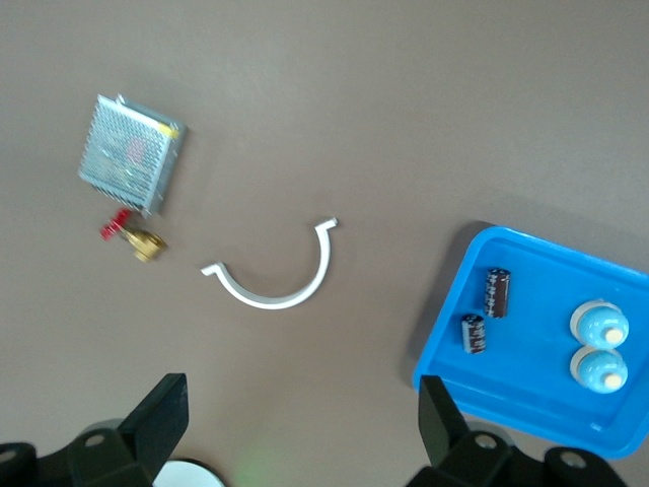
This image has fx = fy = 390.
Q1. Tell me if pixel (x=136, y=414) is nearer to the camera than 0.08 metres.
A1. No

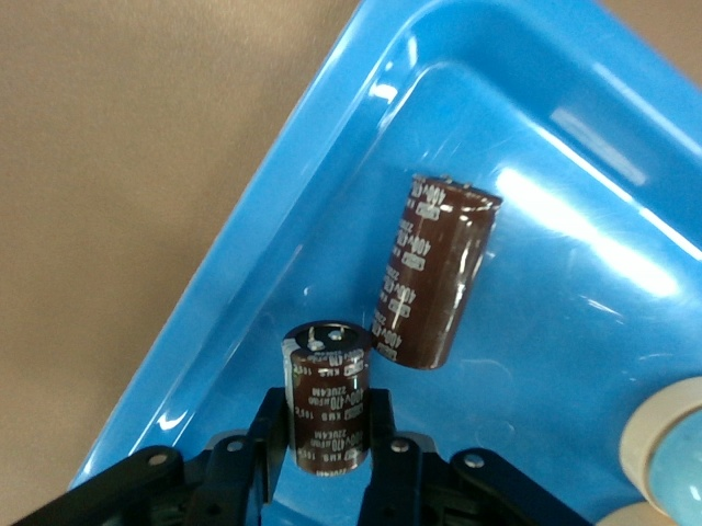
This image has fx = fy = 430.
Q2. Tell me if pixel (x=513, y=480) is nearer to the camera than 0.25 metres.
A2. Yes

